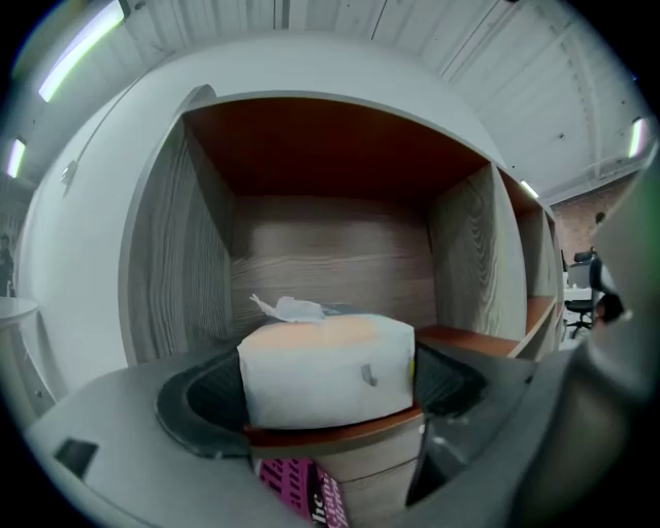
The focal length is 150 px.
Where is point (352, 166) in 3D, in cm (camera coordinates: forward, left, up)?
(15.5, -2.4, 10.8)

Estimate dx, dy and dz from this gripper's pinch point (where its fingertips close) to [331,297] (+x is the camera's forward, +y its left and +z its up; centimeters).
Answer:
(8.5, 0.7, 1.0)

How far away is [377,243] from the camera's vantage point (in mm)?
215

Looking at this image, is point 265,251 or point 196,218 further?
point 265,251

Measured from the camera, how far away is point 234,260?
0.18 meters

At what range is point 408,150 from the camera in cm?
12.6

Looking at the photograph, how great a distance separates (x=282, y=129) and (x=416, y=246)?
231mm

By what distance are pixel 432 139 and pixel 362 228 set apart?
13.6 centimetres

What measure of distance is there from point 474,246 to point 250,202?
298mm

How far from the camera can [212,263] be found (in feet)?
0.44

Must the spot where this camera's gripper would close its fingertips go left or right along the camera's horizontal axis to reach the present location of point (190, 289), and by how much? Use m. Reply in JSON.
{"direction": "left", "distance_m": 0.118}

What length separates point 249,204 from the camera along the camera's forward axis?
0.612 feet

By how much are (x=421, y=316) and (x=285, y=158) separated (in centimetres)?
27.5

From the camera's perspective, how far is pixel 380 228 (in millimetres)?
219

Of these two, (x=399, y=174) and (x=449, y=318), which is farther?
(x=449, y=318)

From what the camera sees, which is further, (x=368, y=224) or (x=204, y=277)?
(x=368, y=224)

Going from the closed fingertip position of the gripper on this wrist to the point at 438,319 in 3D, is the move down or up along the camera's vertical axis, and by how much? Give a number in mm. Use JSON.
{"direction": "down", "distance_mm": 38}

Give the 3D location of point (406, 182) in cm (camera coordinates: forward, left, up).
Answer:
(18.0, -10.0, 10.8)

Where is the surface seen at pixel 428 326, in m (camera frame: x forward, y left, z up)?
(0.214, -0.155, -0.100)

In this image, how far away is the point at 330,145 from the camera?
0.411 ft

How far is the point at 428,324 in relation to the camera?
0.21 meters

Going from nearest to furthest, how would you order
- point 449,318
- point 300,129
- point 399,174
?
point 300,129
point 399,174
point 449,318

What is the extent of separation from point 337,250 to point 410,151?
5.59 inches

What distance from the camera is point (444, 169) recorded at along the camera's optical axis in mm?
147

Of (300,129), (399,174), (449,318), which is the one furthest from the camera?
(449,318)

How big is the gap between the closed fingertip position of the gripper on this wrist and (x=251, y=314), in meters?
0.12

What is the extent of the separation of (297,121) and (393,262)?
0.659 ft
